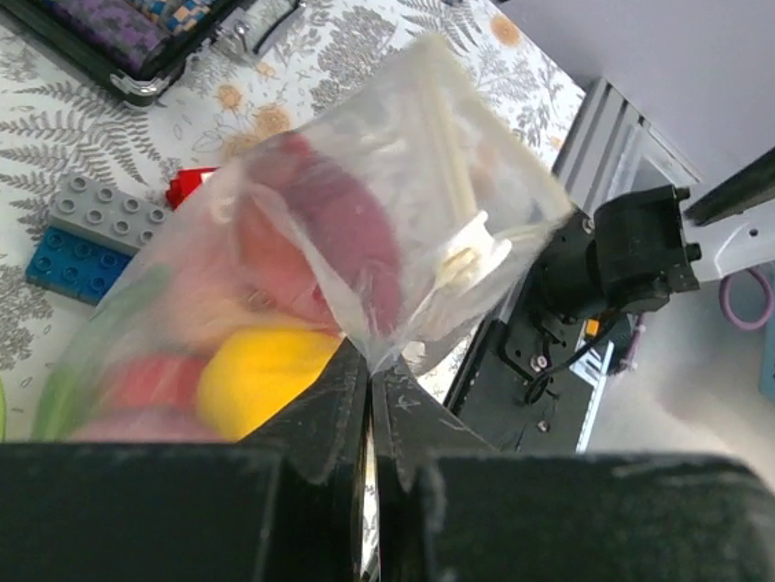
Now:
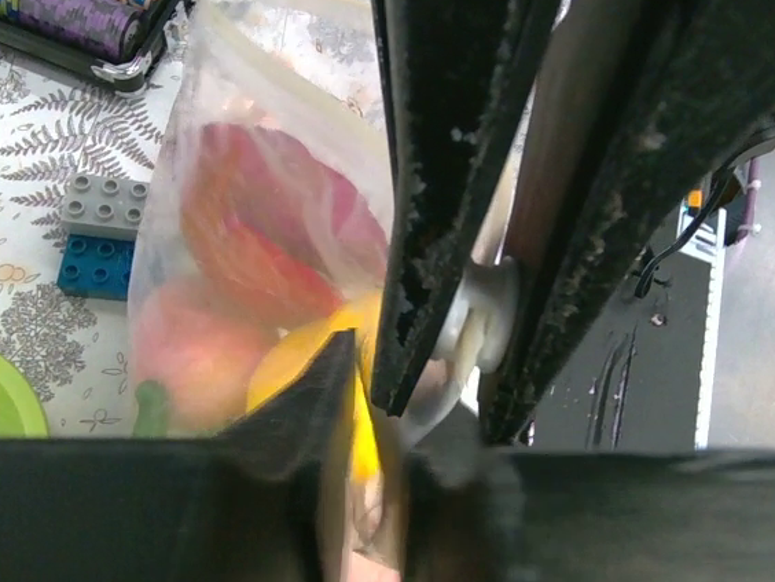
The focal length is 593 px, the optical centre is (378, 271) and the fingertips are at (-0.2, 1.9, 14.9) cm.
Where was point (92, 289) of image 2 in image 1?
[57, 284]
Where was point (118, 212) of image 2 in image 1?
[107, 220]
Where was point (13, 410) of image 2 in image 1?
out of view
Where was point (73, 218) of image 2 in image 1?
[62, 215]
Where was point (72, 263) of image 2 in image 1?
[46, 255]
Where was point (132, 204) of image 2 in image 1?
[122, 216]
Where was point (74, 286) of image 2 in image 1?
[40, 277]
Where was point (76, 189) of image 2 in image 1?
[72, 188]
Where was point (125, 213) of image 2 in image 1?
[113, 224]
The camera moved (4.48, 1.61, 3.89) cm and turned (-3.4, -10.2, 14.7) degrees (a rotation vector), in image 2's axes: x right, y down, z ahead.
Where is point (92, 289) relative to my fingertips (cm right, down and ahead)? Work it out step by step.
Match in image 1: (57, 284)
Lens distortion: small
Corrected for the turn = (57, 284) rotated by (3.4, 10.2, -14.7) degrees = (191, 311)
Shift in x = 191 - 92 = 99 px
Pixels from centre = 191 - 378 = -187 px
Depth = (focal length × move right - pixels from centre × move ahead) / shift = (593 × 4.48 - (-187) × 3.89) / 99 = (2656.64 - (-727.43)) / 99 = 3384.07 / 99 = 34.2 cm
Right of the camera = (x - centre x) × depth / focal length = (92 - 378) × 34.2 / 593 = -16.5 cm
Down from the camera = (y - centre y) × depth / focal length = (289 - 271) × 34.2 / 593 = 1.0 cm
From the fingertips = (right, down, depth) - fingertips = (-16.5, 1.0, 34.2) - (-0.2, 1.9, 14.9) = (-16.3, -0.9, 19.3) cm
Between the fingers? no
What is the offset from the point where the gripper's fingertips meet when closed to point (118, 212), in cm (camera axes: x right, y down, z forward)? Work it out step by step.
Match in image 1: (107, 220)
Lens distortion: small
Corrected for the turn = (107, 220) rotated by (3.4, 10.2, -14.7) degrees = (216, 242)
Shift in x = 216 - 118 = 98 px
Pixels from centre = 216 - 378 = -162 px
Depth = (focal length × move right - pixels from centre × move ahead) / shift = (593 × 4.48 - (-162) × 3.89) / 98 = (2656.64 - (-630.18)) / 98 = 3286.82 / 98 = 33.5 cm
Right of the camera = (x - centre x) × depth / focal length = (118 - 378) × 33.5 / 593 = -14.7 cm
Down from the camera = (y - centre y) × depth / focal length = (212 - 271) × 33.5 / 593 = -3.3 cm
From the fingertips = (right, down, depth) - fingertips = (-14.7, -3.3, 33.5) - (-0.2, 1.9, 14.9) = (-14.5, -5.2, 18.6) cm
Between the fingers? no
